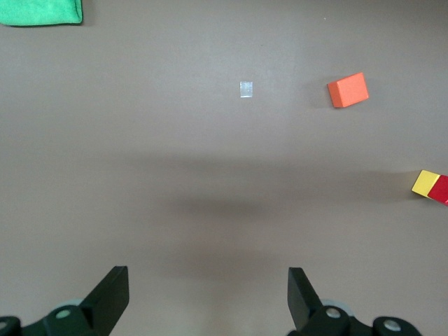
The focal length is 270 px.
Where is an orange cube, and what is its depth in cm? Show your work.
Pixel: (348, 91)
Edges: (344, 77), (353, 104)
Apparent size = √((353 − 344)² + (104 − 77)²) = 28 px
True size ≈ 5.1 cm
Distance from the camera = focal length × true size / apparent size = 270 × 5.1 / 28 = 49.2 cm
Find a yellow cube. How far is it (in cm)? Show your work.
Pixel: (427, 178)
Edges: (419, 194), (431, 172)
Apparent size = √((431 − 419)² + (194 − 172)²) = 25 px
True size ≈ 4.9 cm
Distance from the camera = focal length × true size / apparent size = 270 × 4.9 / 25 = 52.9 cm
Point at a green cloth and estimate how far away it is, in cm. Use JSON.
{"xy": [16, 12], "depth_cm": 49.2}
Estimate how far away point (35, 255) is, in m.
0.627
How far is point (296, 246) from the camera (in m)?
0.616
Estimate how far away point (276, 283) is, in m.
0.637
